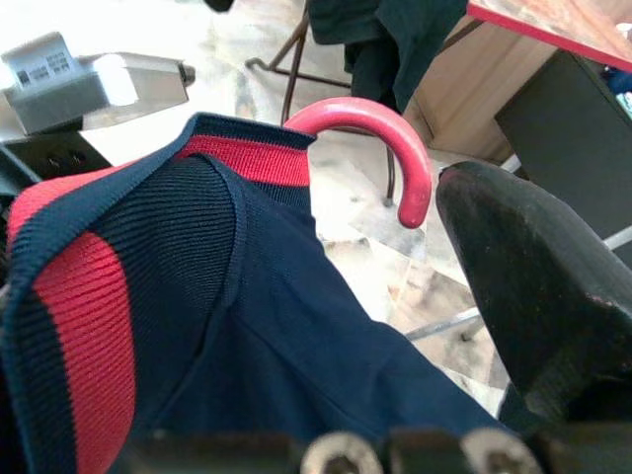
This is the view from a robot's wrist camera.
Camera-wise, the spot at pixel (414, 58) or the spot at pixel (617, 355), which is closer?
The spot at pixel (617, 355)

The spot at pixel (169, 178) is how far from the camera, in centimetres?
8.6 cm

I'd like the distance from the camera to the spot at pixel (556, 213). Measure in centimetres.
6.6 cm

